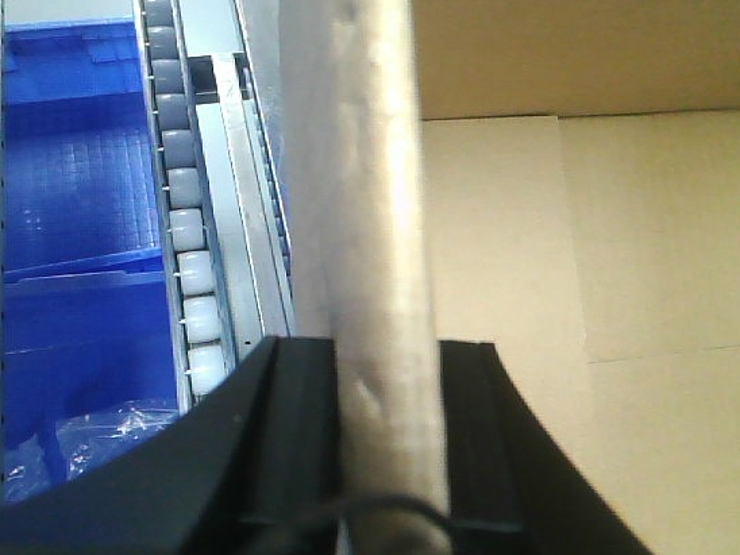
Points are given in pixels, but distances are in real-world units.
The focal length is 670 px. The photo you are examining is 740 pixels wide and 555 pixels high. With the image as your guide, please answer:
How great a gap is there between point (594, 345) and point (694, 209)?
9.6 cm

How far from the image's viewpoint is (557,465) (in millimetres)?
86

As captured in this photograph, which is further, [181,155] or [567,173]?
[181,155]

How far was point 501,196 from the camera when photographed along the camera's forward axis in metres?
0.336

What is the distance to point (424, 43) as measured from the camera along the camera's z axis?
9.60 inches

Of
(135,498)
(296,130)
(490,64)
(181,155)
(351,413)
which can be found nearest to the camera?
(135,498)

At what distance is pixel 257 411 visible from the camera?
92 mm

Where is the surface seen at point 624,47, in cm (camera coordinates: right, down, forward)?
(10.5, -9.5, 27.3)

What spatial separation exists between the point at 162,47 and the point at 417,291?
0.539 m

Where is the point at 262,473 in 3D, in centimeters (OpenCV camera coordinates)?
(-1.3, 2.4, 8.4)

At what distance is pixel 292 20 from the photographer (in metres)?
0.139

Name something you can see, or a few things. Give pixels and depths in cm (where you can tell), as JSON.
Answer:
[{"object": "box", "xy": [652, 269], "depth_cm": 35.5}, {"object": "thin black cable", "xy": [382, 507]}, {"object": "blue bin", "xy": [72, 187], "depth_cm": 94.0}, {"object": "crinkled clear plastic bag", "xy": [100, 431]}]

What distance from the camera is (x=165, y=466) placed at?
0.249 ft

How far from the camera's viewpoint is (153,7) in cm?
57.2

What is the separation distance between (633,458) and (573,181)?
0.464ft

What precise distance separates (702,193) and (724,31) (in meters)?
0.117

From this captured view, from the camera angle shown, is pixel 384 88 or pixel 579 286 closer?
pixel 384 88

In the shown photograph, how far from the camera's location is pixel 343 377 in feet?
0.321
